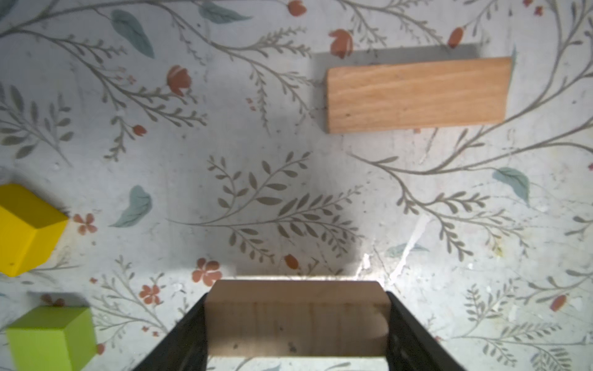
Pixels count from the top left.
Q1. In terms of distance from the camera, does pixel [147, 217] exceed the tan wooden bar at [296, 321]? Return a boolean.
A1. true

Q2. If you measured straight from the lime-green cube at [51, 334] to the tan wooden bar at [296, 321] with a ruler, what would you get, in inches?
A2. 5.1

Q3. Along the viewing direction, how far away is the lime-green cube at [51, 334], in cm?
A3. 10.7

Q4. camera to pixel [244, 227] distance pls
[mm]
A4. 113

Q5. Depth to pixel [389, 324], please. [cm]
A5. 8.4

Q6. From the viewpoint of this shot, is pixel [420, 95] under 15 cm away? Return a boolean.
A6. true

